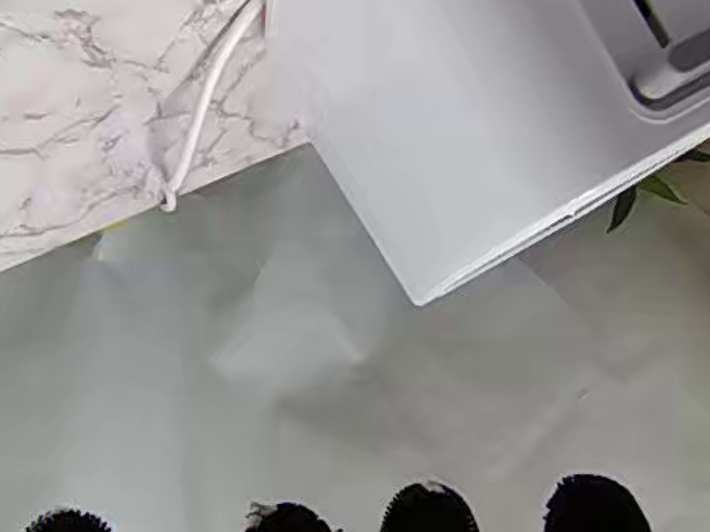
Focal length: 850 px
* **distance from camera to the toaster at (x=525, y=0):** 26 centimeters
* **range to the point at (x=83, y=124):** 45 centimeters
* **distance from the toaster at (x=525, y=0) to the point at (x=654, y=156):** 6 centimeters
* **the point at (x=244, y=56) depth from viewpoint:** 48 centimeters
